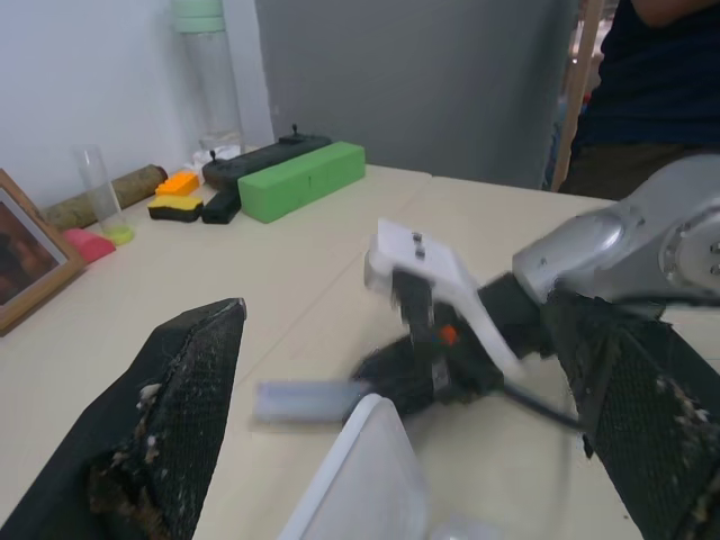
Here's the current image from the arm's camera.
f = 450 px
Depth reading at pixel (275, 36)?
(A) 0.396 m (B) 0.819 m
B
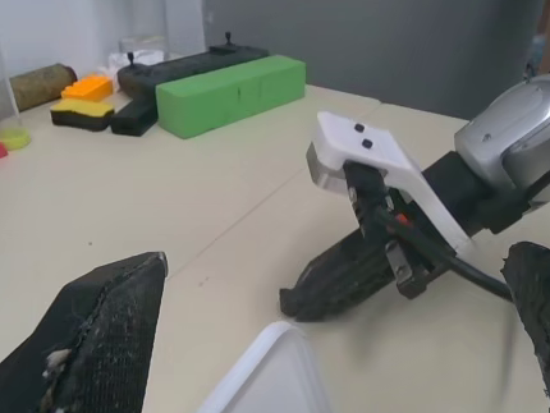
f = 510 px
Depth reading at pixel (201, 133)?
(A) 0.929 m (B) 0.371 m (C) 0.587 m
C
